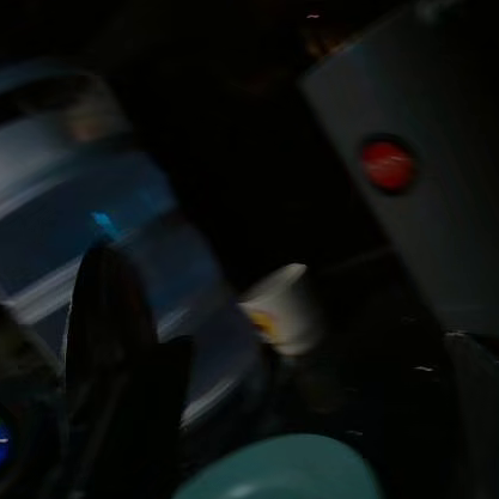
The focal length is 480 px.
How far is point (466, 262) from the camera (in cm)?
36.5
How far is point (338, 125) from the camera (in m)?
0.37
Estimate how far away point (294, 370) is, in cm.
51.9
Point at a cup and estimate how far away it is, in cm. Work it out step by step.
Pixel: (281, 306)
Opposite edges: (260, 332), (313, 297)
Apparent span = √((313 − 260)² + (332 − 297)²) = 64 px
Actual span ≈ 7.3 cm
Distance from the camera = focal length × actual span / apparent span = 480 × 7.3 / 64 = 54.8 cm
